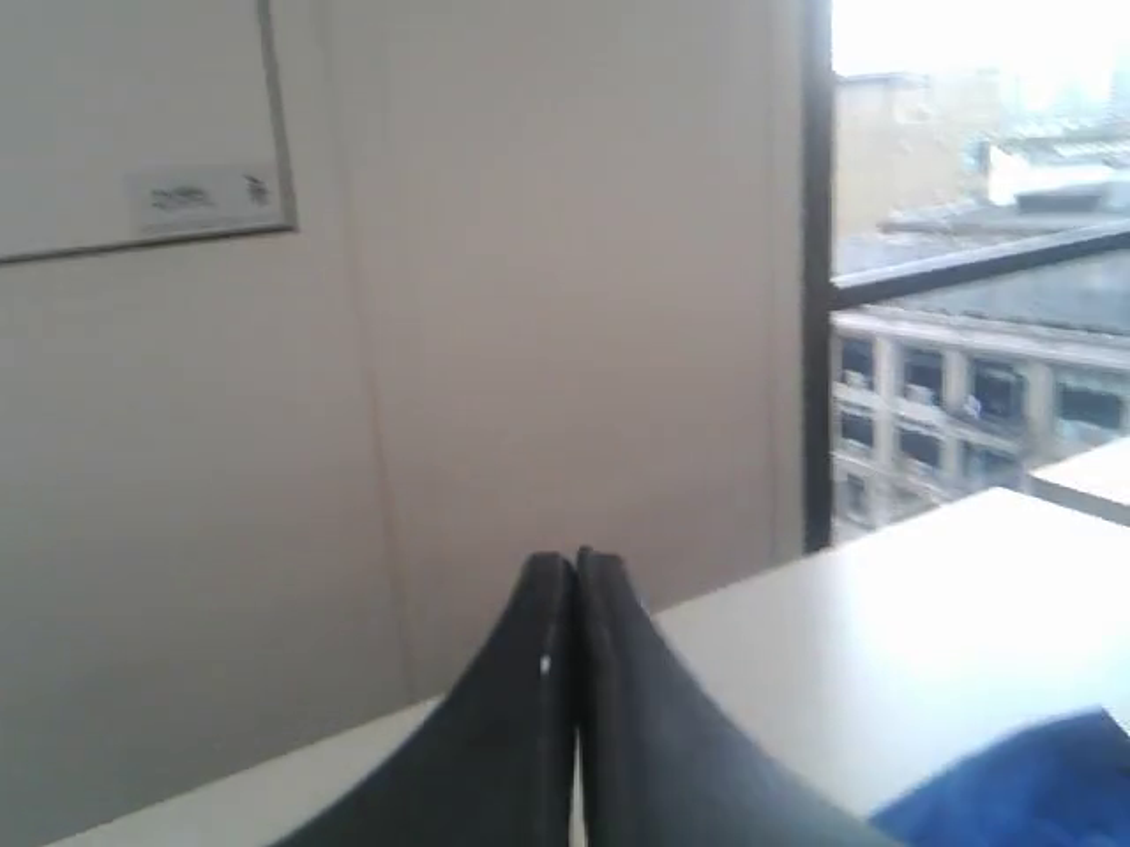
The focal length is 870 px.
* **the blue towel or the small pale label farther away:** the small pale label
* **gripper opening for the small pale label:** 54 mm
